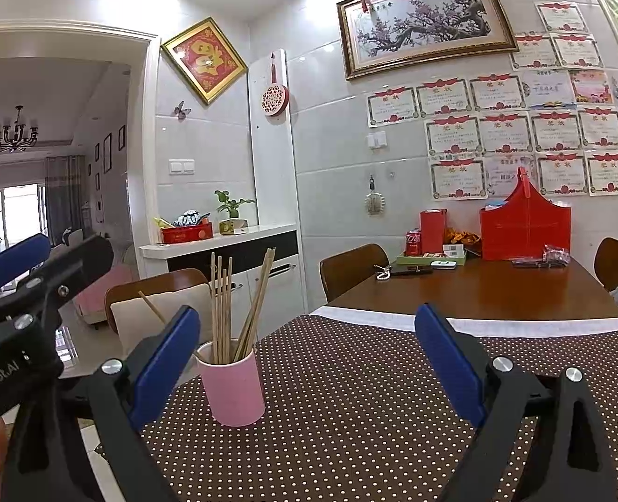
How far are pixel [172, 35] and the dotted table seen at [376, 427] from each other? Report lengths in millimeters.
Roughly 2039 millimetres
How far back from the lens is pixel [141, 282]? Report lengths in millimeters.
Roughly 925 millimetres
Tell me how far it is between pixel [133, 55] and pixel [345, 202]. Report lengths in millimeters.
Roughly 1609 millimetres
